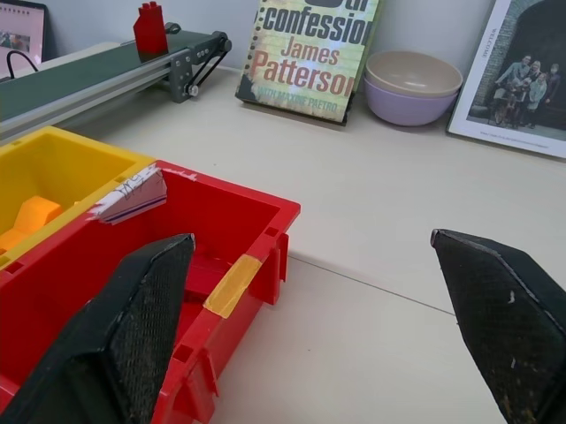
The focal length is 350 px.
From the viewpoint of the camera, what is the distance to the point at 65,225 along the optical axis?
20.5cm

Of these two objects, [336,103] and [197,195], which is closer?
[197,195]

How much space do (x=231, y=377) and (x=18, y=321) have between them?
12.4 cm

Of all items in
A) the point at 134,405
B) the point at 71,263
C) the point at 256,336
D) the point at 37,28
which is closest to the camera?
the point at 134,405

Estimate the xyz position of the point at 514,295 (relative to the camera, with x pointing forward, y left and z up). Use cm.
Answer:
(6.7, -4.6, -1.6)

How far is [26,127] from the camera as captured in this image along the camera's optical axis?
33.9cm

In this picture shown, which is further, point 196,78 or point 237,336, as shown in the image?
point 196,78

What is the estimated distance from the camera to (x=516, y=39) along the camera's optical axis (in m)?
0.45

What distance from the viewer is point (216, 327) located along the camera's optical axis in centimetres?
16.1

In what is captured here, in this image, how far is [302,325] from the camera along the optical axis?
0.834 ft

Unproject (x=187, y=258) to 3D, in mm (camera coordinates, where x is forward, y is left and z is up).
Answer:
(97, 25, -13)

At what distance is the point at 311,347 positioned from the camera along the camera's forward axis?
0.792 ft

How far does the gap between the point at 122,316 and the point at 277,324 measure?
0.20 meters

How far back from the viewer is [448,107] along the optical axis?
0.53 m

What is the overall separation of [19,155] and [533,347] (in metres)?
0.34

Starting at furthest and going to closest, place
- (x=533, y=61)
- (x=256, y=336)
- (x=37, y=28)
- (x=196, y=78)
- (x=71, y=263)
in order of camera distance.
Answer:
(x=37, y=28)
(x=196, y=78)
(x=533, y=61)
(x=256, y=336)
(x=71, y=263)

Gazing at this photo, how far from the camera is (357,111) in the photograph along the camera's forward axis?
1.804 ft

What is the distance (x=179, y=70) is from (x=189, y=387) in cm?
48.2

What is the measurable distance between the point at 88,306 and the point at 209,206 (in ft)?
0.64

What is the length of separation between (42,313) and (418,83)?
1.839 feet

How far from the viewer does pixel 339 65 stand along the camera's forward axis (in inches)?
19.00

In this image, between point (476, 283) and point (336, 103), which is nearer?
point (476, 283)

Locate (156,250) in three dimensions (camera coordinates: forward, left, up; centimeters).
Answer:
(8.1, 2.9, -0.9)
